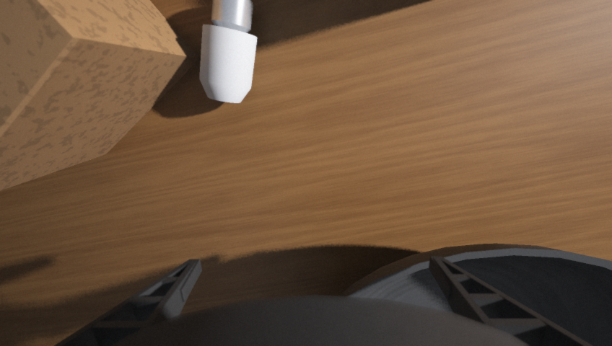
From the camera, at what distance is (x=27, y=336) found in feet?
0.64

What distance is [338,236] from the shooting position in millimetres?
154

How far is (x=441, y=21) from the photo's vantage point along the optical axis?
11.8cm

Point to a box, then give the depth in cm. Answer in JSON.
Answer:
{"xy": [79, 78], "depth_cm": 7.6}

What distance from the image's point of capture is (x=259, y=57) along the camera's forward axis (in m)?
0.13

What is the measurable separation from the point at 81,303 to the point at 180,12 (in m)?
0.19

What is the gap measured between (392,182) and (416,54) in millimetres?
61

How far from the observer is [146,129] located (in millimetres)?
140

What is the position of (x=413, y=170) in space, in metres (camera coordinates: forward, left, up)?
(0.140, -0.055, 0.001)

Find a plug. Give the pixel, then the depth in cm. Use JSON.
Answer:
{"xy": [228, 51], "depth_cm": 10.6}

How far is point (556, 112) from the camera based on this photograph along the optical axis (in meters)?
0.13

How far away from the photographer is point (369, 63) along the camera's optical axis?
0.409 feet

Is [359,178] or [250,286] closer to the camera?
[359,178]

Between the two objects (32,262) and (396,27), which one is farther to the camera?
(32,262)

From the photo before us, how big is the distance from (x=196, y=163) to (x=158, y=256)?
6.6 cm

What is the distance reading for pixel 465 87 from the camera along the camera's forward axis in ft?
0.41

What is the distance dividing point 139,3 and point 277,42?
5.5 centimetres

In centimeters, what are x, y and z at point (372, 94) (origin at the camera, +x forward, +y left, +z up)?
(12.9, -3.1, 3.7)
